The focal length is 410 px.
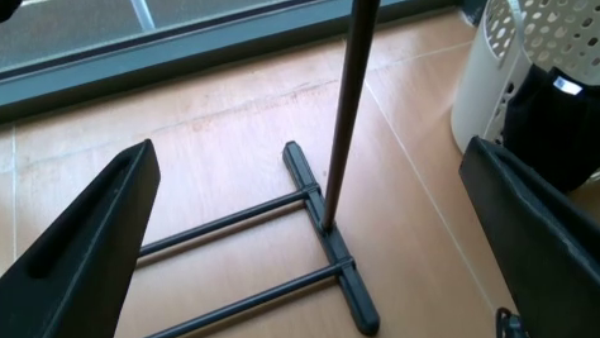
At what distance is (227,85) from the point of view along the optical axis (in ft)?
3.155

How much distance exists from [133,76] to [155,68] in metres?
0.051

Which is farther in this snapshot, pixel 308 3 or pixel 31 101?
pixel 308 3

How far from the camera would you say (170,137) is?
89.0 centimetres

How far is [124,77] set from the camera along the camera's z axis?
0.916 m

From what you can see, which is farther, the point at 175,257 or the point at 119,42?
the point at 119,42

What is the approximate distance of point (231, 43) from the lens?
94.7cm

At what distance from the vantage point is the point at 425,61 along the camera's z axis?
3.301 ft

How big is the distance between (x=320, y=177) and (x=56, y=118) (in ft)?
1.991

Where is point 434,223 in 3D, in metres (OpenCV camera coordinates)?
(0.260, 0.105, 0.815)

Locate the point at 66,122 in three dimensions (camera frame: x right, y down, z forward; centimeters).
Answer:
(-52.4, -10.5, 90.2)

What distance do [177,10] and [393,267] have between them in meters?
0.719

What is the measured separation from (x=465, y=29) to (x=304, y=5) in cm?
40.9

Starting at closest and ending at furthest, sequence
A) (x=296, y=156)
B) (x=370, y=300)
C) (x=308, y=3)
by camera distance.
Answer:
(x=370, y=300) < (x=296, y=156) < (x=308, y=3)

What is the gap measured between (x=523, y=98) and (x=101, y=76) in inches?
32.34

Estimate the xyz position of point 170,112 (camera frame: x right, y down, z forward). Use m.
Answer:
(-0.294, -0.129, 0.923)

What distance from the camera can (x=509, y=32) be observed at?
2.104 feet

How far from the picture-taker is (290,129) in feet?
2.983

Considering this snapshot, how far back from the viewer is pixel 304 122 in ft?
3.015

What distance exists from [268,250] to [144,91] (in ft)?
1.571

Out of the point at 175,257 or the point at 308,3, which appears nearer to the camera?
the point at 175,257

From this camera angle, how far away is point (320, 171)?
86.2cm

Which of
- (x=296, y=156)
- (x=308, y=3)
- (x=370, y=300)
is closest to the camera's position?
(x=370, y=300)
